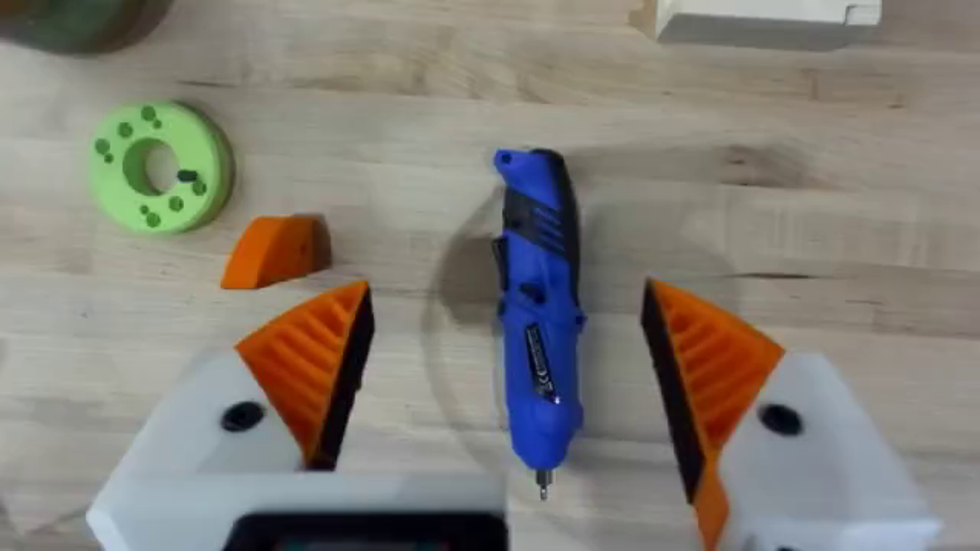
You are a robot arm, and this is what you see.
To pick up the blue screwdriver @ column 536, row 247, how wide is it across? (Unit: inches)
2.0 inches
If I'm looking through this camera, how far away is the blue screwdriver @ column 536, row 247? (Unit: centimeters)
34.0 centimeters
